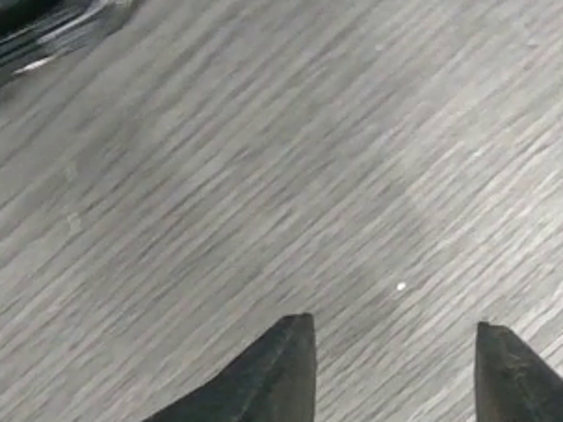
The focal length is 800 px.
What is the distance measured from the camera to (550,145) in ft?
0.58

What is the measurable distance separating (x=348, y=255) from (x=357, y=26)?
1.98 inches

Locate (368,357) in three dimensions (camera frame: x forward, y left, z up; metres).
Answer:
(0.188, -0.021, -0.035)

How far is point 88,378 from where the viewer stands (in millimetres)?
188

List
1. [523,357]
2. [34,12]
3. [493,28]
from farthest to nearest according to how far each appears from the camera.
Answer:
[493,28] → [34,12] → [523,357]

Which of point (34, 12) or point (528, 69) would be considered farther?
point (528, 69)

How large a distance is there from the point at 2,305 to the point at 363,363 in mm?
80

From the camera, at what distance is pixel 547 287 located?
0.605 feet

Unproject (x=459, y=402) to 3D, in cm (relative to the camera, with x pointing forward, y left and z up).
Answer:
(19.1, -4.4, -4.7)

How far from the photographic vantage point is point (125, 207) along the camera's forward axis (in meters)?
0.18

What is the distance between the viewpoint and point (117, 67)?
0.17 meters

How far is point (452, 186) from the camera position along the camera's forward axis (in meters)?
0.18

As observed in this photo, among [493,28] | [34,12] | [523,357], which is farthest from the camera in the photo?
[493,28]

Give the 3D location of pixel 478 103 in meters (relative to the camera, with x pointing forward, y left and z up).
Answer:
(0.175, -0.044, 0.024)

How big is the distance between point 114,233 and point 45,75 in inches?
1.39

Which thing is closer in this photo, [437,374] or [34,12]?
[34,12]

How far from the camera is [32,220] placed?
0.590 feet

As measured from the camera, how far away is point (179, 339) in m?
0.19

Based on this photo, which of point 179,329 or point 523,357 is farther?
point 179,329

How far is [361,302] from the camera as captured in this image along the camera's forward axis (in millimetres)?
185

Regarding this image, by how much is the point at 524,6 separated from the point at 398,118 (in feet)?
0.12

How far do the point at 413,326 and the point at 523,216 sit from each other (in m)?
0.04

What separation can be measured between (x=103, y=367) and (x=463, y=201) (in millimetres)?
89
